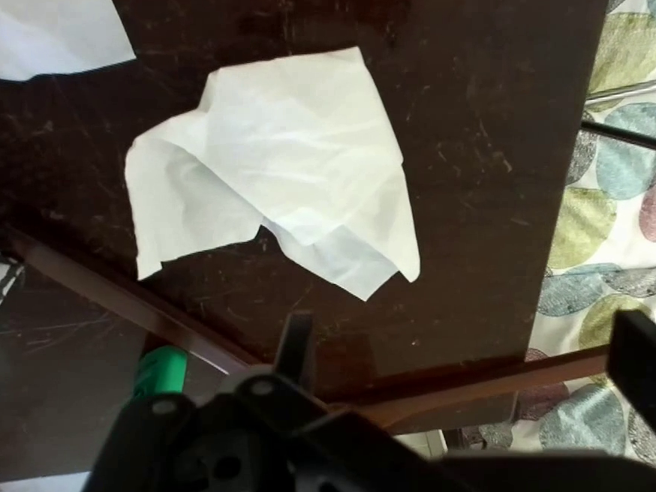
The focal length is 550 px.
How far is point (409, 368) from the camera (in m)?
0.415
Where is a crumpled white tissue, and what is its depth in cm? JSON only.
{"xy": [305, 154], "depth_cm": 27.1}
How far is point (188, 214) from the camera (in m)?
0.273
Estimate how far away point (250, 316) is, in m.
0.364
